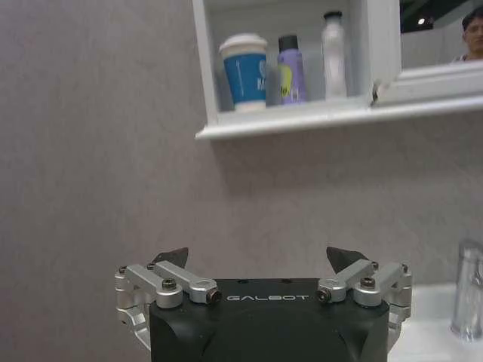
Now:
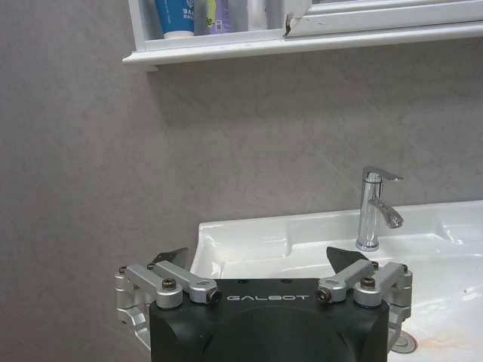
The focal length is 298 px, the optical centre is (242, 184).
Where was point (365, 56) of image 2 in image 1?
[452, 116]
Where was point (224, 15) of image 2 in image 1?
[300, 84]
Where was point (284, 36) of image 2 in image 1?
[371, 105]
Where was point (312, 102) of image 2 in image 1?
[392, 167]
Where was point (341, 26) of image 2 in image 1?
[436, 92]
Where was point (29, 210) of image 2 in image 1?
[85, 278]
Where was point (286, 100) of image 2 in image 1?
[362, 165]
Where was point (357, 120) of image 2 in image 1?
[444, 185]
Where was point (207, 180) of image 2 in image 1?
[273, 251]
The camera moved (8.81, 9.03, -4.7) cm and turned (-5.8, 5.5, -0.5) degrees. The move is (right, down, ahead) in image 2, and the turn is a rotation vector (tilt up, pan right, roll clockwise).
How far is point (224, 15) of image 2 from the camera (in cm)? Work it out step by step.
Match in image 1: (300, 84)
Lens distortion: small
Corrected for the turn = (300, 84) rotated by (5.8, -5.5, 0.5) degrees = (273, 51)
Disparity in x = 273 − 224 = 49 px
Pixels from centre = 273 − 242 = 31 px
Depth = (focal length × move right − pixels from centre × move ahead) / disparity = (298 × 8.81 − 31 × (-4.7)) / 49 = (2625.38 − (-145.7)) / 49 = 2771.08 / 49 = 56.6 cm
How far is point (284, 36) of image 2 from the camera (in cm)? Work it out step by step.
Match in image 1: (371, 105)
Lens distortion: small
Corrected for the turn = (371, 105) rotated by (5.8, -5.5, 0.5) degrees = (343, 76)
Disparity in x = 343 − 284 = 59 px
Pixels from centre = 343 − 242 = 101 px
Depth = (focal length × move right − pixels from centre × move ahead) / disparity = (298 × 8.81 − 101 × (-4.7)) / 59 = (2625.38 − (-474.7)) / 59 = 3100.08 / 59 = 52.5 cm
